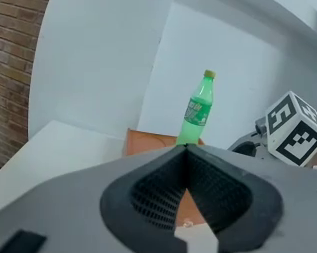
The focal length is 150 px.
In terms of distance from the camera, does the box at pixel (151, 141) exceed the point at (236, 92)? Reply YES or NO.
NO
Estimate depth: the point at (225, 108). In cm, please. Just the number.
76.2
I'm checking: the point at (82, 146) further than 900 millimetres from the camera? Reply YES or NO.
NO
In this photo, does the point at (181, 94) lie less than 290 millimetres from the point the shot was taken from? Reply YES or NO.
NO
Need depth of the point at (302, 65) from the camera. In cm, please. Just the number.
69.3
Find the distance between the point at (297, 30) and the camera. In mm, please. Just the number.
536
